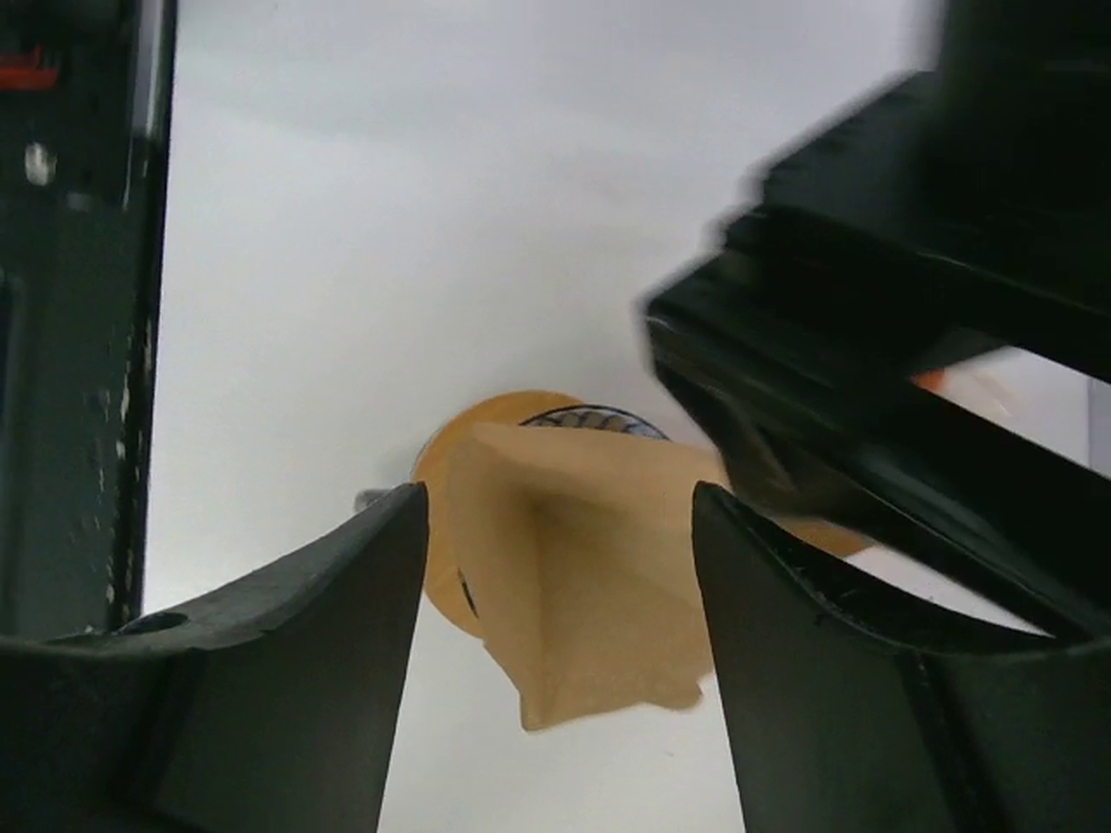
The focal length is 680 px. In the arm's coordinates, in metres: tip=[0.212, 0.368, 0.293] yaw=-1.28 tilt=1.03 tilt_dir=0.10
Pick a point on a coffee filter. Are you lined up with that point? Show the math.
Coffee filter: pixel (591, 575)
Spot straight below the gripper: (423, 497)
Offset right in the picture ≈ 0.039 m
Offset up in the picture ≈ -0.029 m
Picture right, in the arm's axes = (cos(yaw), sin(yaw)) = (cos(-1.28), sin(-1.28)) = (0.287, -0.958)
Picture up, in the arm's axes = (-sin(yaw), cos(yaw)) = (0.958, 0.287)
Move = offset right * picture right + offset up * picture up = 0.039 * (0.287, -0.958) + (-0.029) * (0.958, 0.287) = (-0.017, -0.046) m
New position = tip + move = (0.212, 0.368) + (-0.017, -0.046) = (0.195, 0.322) m
Length of the move = sqrt((-0.017)^2 + (-0.046)^2) = 0.049 m
Lined up (within 0.02 m)? 0.049 >= 0.02, so no
